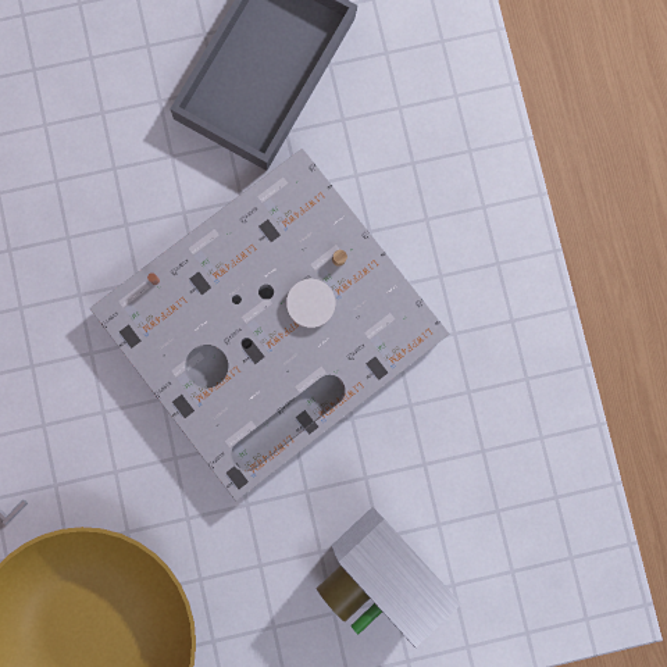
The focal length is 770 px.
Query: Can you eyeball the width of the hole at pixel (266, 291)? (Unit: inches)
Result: 0.5 inches.
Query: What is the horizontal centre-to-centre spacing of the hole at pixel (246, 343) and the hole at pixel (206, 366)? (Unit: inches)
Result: 1.3 inches.
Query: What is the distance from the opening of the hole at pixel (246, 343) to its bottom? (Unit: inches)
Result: 0.5 inches.
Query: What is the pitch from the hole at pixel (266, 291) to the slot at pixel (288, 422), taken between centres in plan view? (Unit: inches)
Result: 3.8 inches.
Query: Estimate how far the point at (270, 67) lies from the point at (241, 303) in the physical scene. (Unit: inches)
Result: 7.4 inches.
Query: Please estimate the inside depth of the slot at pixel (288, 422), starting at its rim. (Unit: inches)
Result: 0.7 inches.
